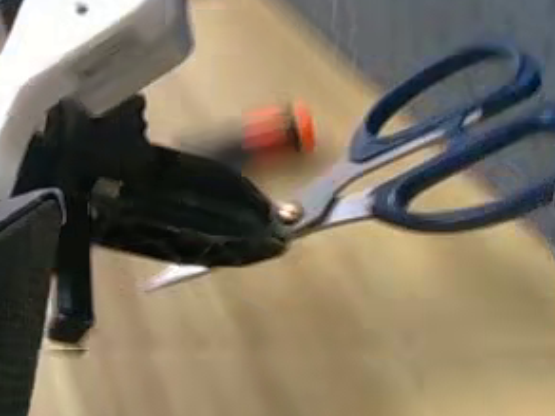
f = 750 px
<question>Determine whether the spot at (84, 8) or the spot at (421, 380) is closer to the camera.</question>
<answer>the spot at (84, 8)</answer>
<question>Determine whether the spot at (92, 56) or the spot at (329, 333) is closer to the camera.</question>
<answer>the spot at (92, 56)</answer>
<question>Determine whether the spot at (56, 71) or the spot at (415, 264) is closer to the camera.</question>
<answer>the spot at (56, 71)</answer>
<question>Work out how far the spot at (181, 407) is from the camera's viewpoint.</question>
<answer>371 mm</answer>
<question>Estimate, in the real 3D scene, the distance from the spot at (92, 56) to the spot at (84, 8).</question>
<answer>18 mm</answer>
